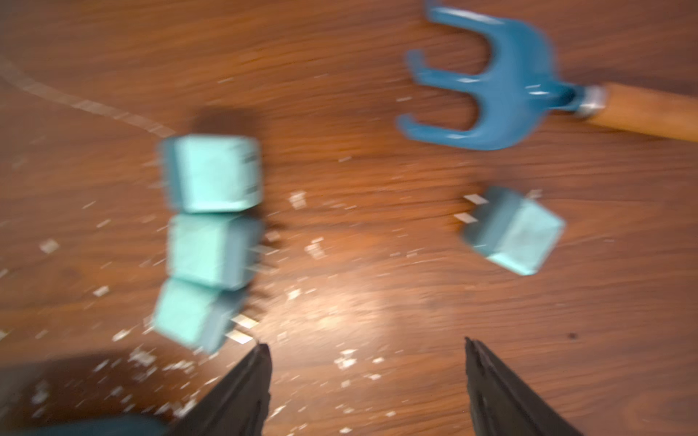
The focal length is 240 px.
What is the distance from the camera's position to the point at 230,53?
0.157m

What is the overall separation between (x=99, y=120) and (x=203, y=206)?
0.323 feet

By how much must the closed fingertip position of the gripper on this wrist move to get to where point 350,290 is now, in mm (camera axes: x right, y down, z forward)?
(-5, 1, 96)

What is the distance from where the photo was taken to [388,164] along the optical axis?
17.2 cm

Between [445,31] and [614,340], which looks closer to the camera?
[445,31]

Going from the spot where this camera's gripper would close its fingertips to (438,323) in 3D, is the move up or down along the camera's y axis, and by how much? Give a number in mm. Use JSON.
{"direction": "down", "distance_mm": 27}

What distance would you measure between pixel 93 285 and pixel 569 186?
0.364 m

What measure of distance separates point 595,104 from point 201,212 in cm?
25.0

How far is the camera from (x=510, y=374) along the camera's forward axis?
2.88 inches

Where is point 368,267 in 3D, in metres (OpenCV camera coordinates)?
(0.009, 0.034, 0.187)

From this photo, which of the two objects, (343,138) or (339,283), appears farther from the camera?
(339,283)

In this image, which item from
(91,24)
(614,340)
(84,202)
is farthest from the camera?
(614,340)

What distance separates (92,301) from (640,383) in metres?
0.459

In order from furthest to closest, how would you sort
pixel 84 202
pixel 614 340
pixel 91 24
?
pixel 614 340 > pixel 84 202 > pixel 91 24

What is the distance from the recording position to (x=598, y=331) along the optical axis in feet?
0.655

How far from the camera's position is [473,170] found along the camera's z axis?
173mm

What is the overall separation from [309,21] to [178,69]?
90 millimetres

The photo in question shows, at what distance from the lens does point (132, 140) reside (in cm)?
16.8

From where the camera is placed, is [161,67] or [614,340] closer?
[161,67]

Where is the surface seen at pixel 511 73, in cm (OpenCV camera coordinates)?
(9.7, -8.6, 15.4)

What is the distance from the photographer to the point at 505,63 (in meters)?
0.153

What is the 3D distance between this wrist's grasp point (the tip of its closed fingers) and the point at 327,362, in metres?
0.127

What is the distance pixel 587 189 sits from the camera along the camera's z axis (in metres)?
0.176

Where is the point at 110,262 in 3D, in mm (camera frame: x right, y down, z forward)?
(-187, 31, 186)

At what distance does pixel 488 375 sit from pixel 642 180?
204 mm

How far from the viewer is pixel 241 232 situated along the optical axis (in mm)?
153

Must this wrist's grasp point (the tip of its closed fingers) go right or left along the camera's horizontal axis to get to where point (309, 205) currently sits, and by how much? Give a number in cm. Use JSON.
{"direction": "left", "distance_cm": 3.4}
